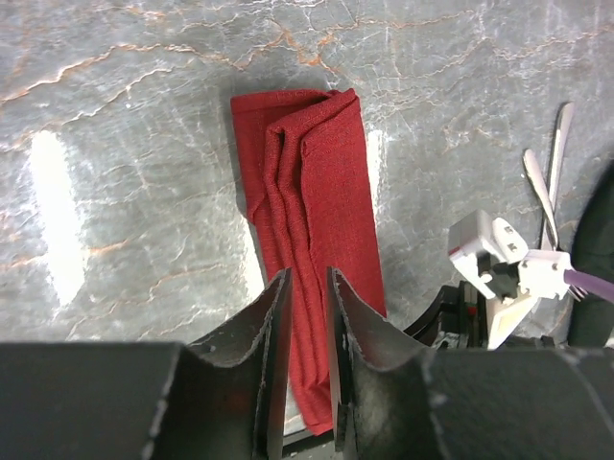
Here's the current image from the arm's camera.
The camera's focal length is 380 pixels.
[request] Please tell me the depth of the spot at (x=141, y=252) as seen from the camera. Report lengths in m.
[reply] 0.235 m
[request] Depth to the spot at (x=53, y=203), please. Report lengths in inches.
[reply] 8.2 in
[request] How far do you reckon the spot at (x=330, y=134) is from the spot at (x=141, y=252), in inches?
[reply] 5.6 in
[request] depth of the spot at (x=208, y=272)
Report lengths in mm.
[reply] 256 mm
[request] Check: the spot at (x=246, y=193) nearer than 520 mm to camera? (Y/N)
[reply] Y
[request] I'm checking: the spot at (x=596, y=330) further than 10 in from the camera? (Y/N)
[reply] Y
